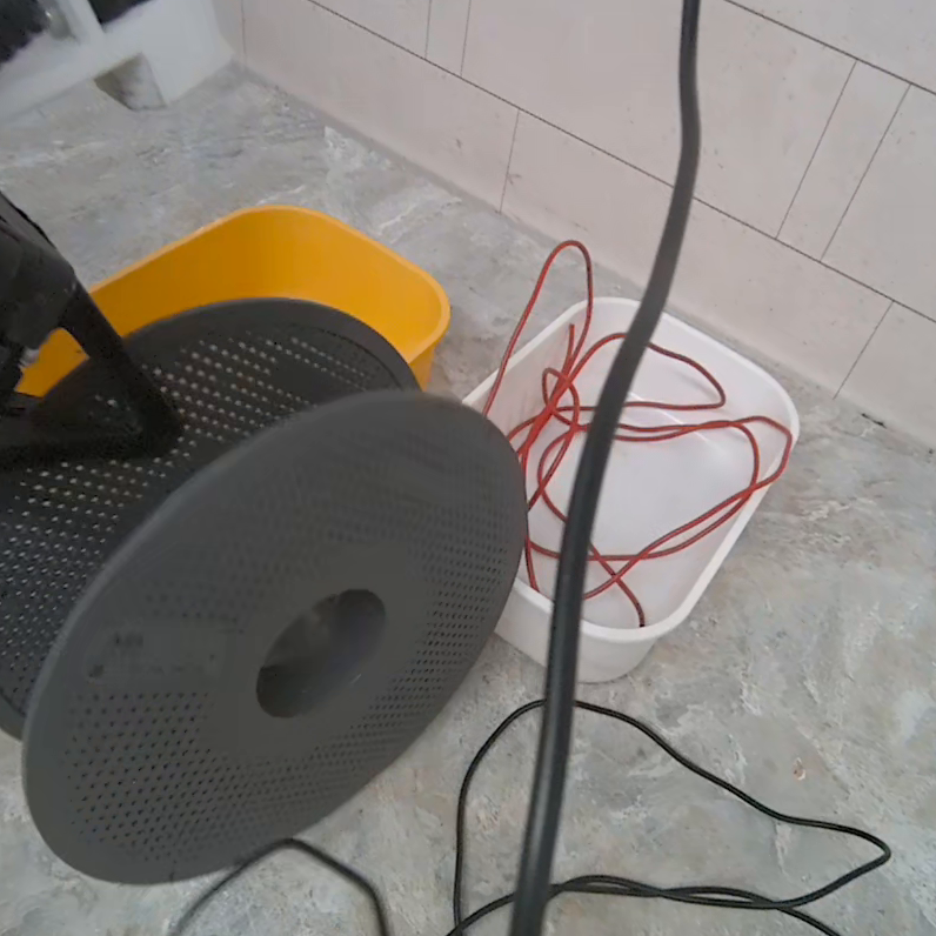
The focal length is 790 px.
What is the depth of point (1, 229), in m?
0.176
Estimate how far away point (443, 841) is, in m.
0.366
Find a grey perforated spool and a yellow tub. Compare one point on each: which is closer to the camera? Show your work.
Grey perforated spool: at (222, 713), depth ≈ 25.3 cm
Yellow tub: at (278, 252), depth ≈ 53.5 cm
Depths: 25.3 < 53.5
Answer: grey perforated spool
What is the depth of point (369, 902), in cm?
34.6
